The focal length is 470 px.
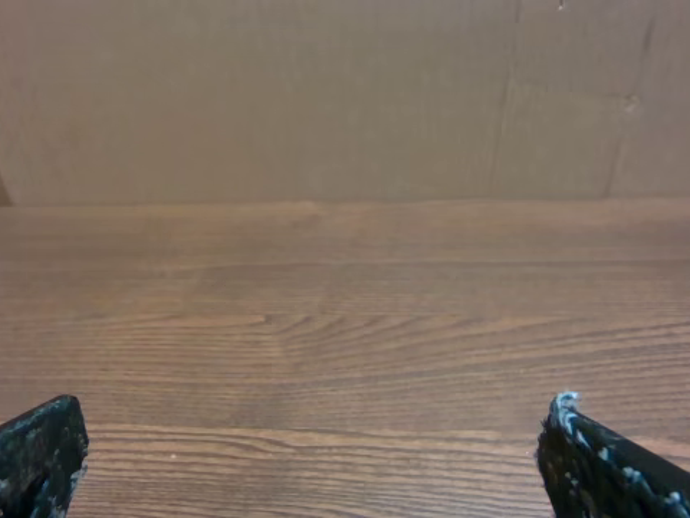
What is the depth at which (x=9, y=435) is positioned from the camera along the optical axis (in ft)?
0.23

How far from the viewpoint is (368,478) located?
0.27 meters

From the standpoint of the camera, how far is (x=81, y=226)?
0.57 metres

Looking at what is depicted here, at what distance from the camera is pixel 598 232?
527 mm

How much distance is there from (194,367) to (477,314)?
9.32 inches

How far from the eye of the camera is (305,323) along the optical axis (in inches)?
15.69

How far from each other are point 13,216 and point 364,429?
584 mm

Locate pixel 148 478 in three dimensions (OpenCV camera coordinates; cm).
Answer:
(-11.7, 13.1, 27.1)

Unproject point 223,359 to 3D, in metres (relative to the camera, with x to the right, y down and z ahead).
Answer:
(-0.095, 0.078, 0.360)

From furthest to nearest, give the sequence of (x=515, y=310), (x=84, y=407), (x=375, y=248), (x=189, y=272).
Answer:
(x=375, y=248), (x=189, y=272), (x=515, y=310), (x=84, y=407)

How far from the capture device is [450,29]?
20.78 inches

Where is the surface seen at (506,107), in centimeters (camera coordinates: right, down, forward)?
(19.2, -18.1, 56.7)

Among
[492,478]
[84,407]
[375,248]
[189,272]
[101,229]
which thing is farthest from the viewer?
[101,229]

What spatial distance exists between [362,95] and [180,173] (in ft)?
0.86

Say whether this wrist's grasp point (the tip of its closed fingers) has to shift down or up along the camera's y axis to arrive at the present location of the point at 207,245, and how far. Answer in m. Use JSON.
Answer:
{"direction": "up", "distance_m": 0.049}

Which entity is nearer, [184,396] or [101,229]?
[184,396]

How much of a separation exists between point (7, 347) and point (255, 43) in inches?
15.96

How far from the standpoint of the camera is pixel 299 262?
0.49 metres

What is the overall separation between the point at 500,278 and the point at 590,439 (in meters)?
0.38

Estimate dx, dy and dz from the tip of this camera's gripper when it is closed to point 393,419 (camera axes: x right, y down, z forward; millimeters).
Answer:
(37, 71, 213)

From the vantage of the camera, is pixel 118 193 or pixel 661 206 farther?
pixel 118 193

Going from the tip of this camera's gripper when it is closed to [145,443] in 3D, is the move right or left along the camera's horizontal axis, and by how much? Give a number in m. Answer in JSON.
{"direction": "left", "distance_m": 0.122}

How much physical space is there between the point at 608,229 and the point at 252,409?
17.27 inches

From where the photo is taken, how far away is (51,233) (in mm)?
560

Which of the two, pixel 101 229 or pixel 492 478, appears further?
pixel 101 229

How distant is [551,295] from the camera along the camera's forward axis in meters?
0.43

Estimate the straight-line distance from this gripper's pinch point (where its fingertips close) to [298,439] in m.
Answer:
0.22
